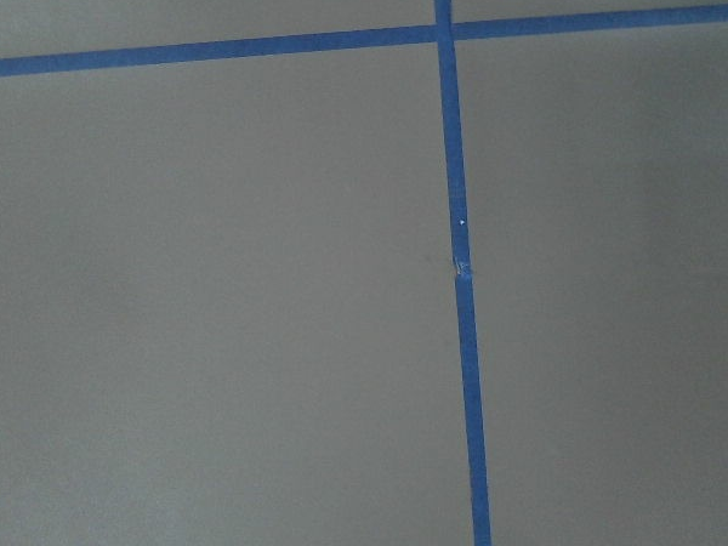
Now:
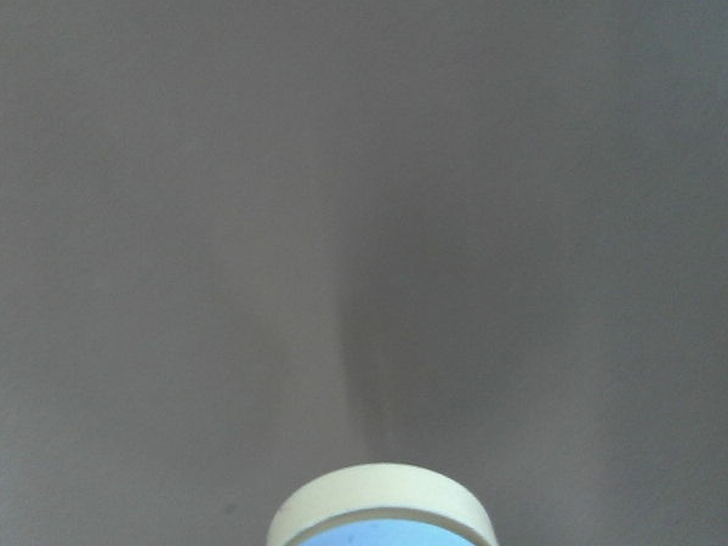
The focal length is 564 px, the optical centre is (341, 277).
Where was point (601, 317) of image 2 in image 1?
out of view
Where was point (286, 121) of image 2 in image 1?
out of view
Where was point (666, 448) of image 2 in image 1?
out of view
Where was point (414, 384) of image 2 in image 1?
out of view
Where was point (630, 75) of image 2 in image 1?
out of view
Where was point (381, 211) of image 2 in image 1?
out of view
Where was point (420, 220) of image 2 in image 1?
out of view
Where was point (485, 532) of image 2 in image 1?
out of view
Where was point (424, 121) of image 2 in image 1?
out of view
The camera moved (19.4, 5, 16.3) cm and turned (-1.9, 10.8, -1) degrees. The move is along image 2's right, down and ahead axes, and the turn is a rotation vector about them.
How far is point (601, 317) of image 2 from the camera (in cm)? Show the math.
Same point in image 1: out of view, so can't triangulate
Depth ≈ 22.9 cm
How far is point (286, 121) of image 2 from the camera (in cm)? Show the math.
Same point in image 1: out of view, so can't triangulate
Depth ≈ 20.3 cm
